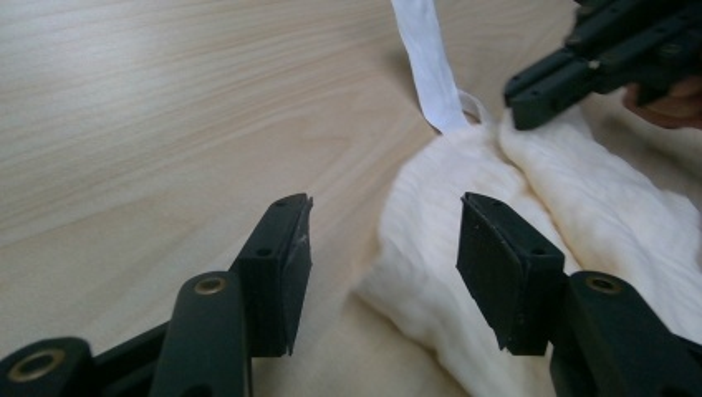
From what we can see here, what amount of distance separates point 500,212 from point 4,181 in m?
0.153

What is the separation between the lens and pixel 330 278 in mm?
132

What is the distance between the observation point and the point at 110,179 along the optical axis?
12.8cm

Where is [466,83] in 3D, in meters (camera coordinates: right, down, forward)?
(0.077, -0.077, 0.239)

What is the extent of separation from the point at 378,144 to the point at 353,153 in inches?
0.62

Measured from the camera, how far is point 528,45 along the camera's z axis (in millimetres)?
310

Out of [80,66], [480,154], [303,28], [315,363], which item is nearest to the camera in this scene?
[315,363]

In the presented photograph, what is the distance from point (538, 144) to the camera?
7.39 inches

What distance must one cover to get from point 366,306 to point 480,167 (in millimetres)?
99

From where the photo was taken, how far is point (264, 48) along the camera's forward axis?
19.6 centimetres

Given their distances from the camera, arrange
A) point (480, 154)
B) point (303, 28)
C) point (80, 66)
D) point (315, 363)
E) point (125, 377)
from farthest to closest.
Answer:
point (303, 28) → point (480, 154) → point (80, 66) → point (315, 363) → point (125, 377)

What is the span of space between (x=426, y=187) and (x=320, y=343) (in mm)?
85

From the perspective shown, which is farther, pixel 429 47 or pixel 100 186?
pixel 429 47

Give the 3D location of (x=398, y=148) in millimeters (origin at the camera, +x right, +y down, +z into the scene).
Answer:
(24, -26, 183)

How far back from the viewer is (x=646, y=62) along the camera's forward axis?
0.171 m

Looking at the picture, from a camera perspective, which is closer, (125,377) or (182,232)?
(125,377)

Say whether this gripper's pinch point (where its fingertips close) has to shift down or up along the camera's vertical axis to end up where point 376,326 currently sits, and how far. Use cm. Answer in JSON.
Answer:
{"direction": "down", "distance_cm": 3.8}

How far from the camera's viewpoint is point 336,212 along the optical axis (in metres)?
0.149

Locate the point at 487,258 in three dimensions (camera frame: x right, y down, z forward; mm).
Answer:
(30, 13, 80)

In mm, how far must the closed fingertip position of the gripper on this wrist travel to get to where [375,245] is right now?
34

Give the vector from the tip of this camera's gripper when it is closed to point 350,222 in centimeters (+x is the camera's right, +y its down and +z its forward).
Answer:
(-1.0, 0.2, 3.5)

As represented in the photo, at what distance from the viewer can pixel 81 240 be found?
114mm

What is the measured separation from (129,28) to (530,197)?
8.40 inches

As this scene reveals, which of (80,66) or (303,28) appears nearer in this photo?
(80,66)

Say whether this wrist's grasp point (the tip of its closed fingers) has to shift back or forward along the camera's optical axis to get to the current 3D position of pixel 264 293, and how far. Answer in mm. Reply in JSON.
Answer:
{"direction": "back", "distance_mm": 43}

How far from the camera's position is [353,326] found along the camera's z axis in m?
0.124

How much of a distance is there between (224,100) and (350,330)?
11.6cm
